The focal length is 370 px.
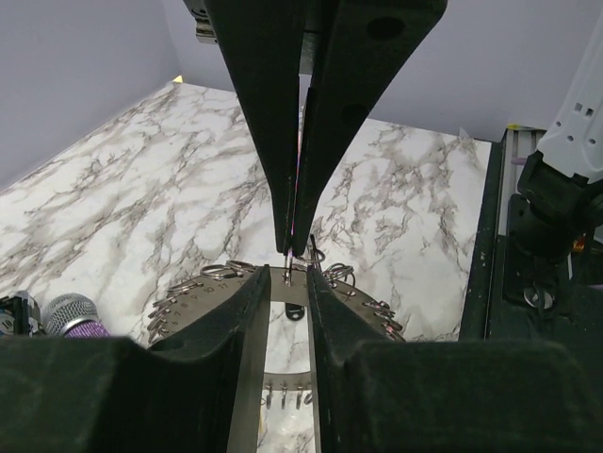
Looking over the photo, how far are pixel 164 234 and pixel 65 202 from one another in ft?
0.624

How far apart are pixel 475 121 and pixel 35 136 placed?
2.612 feet

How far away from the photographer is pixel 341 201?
554mm

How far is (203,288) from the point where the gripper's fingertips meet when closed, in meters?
0.047

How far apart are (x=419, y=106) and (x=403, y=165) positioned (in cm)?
18.5

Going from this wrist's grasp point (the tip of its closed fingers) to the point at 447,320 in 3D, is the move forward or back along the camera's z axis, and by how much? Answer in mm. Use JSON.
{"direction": "forward", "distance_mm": 263}

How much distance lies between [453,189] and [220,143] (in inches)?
16.07

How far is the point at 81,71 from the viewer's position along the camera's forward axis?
2.195 ft

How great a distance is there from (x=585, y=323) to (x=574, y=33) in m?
0.443

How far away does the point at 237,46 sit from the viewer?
0.285ft

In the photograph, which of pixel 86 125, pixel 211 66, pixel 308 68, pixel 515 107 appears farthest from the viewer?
pixel 211 66

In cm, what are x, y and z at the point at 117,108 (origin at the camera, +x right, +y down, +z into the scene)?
(-39.1, -25.7, 76.6)

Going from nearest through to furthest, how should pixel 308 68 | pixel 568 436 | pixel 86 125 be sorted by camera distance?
1. pixel 568 436
2. pixel 308 68
3. pixel 86 125

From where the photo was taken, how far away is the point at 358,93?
0.101 meters

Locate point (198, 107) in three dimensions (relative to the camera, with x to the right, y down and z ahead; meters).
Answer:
(-0.223, -0.261, 0.775)

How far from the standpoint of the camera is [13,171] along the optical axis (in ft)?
2.003

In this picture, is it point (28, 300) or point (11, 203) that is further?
point (11, 203)

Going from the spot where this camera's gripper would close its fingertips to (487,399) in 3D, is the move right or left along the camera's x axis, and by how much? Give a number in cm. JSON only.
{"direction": "right", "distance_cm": 2.2}

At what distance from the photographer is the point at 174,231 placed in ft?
1.698

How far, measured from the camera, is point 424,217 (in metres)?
0.528

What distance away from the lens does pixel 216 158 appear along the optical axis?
0.641 metres

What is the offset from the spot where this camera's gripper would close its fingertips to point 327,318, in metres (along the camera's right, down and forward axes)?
(0.012, 0.003, -0.056)

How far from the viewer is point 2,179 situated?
0.597 meters

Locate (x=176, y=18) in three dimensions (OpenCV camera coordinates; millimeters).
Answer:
(-282, -469, 807)

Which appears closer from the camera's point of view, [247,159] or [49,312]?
[49,312]

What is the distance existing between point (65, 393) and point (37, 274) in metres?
0.546

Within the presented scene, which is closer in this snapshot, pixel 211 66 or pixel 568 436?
pixel 568 436
